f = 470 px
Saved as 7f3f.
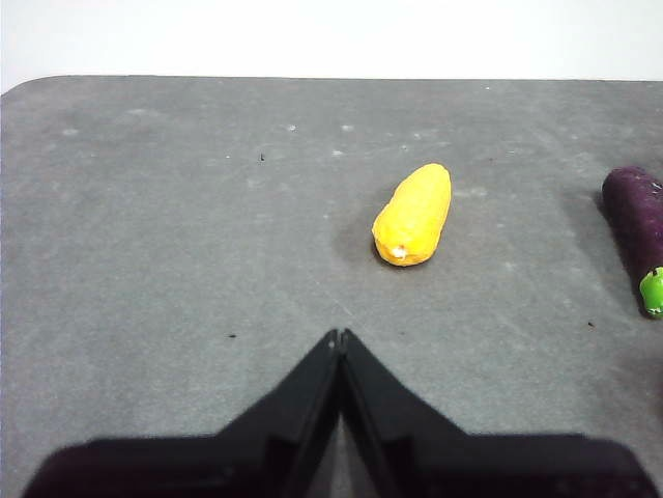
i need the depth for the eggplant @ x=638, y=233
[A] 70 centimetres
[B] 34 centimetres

B

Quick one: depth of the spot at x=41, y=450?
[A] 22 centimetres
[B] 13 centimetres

A

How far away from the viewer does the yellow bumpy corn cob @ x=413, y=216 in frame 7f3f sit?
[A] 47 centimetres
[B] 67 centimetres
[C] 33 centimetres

C

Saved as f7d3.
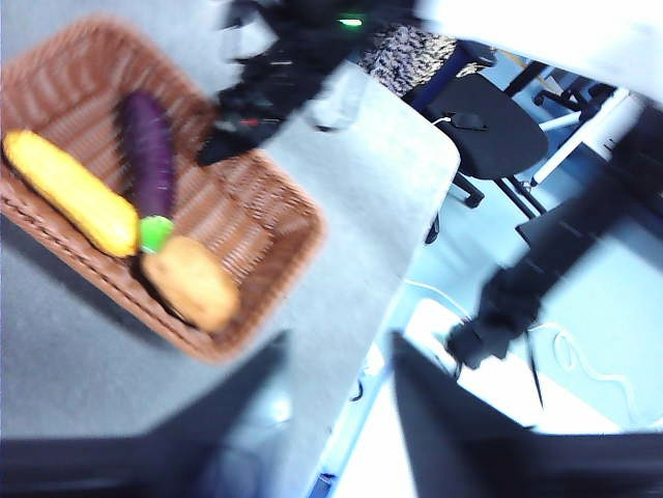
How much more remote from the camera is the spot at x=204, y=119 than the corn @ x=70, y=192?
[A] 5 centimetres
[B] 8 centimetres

B

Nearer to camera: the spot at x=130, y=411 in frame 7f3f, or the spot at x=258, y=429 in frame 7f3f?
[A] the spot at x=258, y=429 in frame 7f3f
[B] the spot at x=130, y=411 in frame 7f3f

A

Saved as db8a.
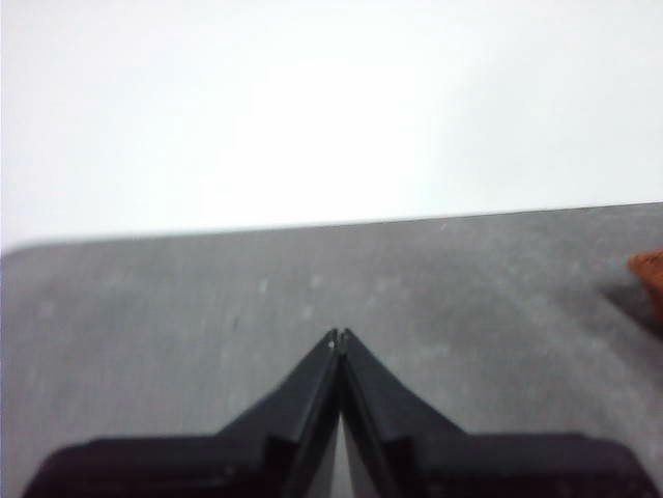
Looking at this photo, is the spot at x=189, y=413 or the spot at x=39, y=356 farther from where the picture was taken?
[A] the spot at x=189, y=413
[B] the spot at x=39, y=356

B

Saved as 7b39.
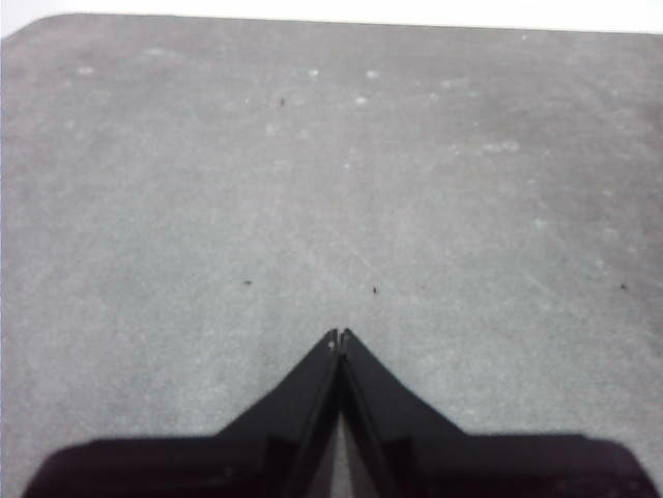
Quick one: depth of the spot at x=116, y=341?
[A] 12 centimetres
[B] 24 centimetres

B

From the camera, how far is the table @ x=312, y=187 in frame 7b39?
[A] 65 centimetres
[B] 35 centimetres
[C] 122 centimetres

B

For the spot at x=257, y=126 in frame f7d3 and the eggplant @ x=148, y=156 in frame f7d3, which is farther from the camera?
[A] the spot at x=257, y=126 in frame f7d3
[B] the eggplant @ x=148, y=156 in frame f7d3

B

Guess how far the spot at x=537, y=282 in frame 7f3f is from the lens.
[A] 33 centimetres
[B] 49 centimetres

A

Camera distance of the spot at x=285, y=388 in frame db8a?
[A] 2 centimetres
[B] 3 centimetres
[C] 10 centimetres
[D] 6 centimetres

C

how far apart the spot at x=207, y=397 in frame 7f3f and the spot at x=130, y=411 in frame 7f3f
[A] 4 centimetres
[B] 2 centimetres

A

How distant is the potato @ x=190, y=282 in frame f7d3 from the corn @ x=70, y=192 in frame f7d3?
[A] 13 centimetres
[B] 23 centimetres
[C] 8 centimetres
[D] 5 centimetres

A

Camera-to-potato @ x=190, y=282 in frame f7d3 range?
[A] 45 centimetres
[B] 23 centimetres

A

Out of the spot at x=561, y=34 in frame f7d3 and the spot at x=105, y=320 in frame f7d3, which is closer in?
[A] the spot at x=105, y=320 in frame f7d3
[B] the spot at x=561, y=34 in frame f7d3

B

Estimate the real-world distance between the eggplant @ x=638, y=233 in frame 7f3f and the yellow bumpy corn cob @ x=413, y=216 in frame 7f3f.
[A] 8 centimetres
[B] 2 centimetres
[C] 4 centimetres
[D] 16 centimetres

D

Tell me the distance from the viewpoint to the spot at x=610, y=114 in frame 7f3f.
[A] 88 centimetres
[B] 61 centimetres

B

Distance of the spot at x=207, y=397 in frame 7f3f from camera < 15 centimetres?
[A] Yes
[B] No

B

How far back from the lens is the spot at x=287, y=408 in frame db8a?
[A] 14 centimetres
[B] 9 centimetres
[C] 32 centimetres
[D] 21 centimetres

B

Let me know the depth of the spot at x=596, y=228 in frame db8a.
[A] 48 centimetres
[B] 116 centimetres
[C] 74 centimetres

C

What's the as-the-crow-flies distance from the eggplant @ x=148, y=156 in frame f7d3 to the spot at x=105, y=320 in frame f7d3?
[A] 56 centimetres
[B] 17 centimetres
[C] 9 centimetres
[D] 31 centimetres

B

